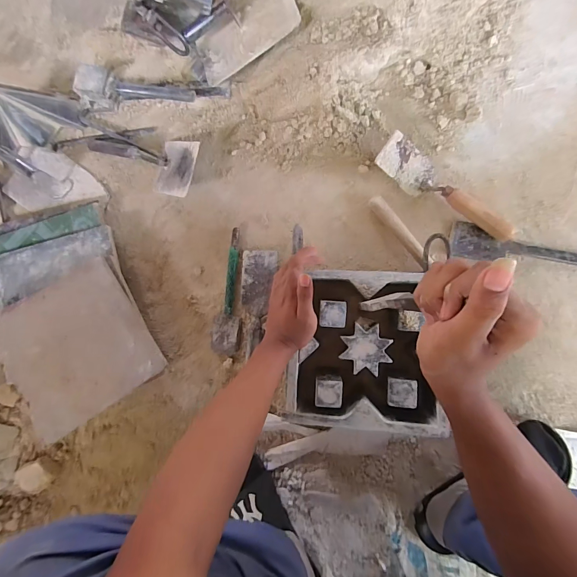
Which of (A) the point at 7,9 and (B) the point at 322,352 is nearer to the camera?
(B) the point at 322,352

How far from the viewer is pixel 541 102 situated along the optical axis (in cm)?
60.2

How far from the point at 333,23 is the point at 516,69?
0.351 metres

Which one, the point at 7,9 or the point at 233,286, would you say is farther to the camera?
the point at 7,9

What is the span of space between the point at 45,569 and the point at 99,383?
0.394 meters

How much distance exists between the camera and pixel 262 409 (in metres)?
0.392

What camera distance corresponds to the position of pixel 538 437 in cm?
53.3

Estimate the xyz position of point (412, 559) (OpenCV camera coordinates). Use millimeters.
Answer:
(217, 473, 579)

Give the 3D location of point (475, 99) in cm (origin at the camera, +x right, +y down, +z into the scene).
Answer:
(35.2, -35.8, 62.4)

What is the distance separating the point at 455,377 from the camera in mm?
255

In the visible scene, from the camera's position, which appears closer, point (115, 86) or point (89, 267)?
point (89, 267)

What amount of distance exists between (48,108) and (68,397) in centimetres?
59.9

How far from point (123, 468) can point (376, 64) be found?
2.955 ft

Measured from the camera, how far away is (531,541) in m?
0.262

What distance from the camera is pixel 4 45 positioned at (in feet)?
2.528

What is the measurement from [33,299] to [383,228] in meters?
0.658

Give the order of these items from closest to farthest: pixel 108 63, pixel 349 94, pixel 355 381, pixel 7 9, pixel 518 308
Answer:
pixel 518 308
pixel 355 381
pixel 349 94
pixel 108 63
pixel 7 9

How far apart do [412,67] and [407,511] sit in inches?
32.18

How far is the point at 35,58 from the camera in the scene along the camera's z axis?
2.494 ft

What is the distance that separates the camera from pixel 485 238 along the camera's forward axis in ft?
1.924

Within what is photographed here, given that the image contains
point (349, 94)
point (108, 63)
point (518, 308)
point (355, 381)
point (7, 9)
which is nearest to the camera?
point (518, 308)

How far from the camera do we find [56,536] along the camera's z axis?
0.906 ft

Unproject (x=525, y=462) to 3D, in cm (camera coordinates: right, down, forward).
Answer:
(19.1, 14.0, 26.8)
